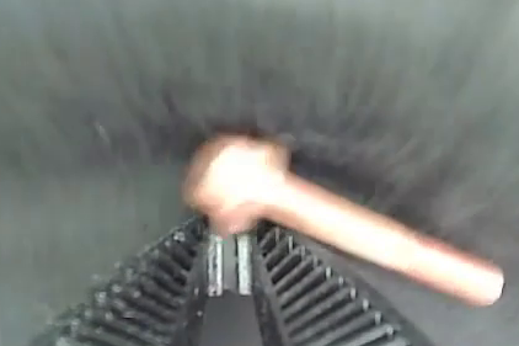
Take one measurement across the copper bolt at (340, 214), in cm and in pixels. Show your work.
Physical size ≈ 6.5 cm
Endpoints: (186, 172), (452, 245)
Size in pixels = √((452 − 186)² + (245 − 172)²) = 276 px
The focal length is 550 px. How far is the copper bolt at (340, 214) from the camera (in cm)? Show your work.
Depth = focal length × physical size ÷ size in pixels = 550 × 6.5 ÷ 276 = 13.0 cm
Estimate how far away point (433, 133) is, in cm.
12.4
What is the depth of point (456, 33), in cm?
11.6
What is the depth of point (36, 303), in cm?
13.2
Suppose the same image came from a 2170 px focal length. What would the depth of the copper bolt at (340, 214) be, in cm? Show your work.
Depth = focal length × physical size ÷ size in pixels = 2170 × 6.5 ÷ 276 = 51.1 cm
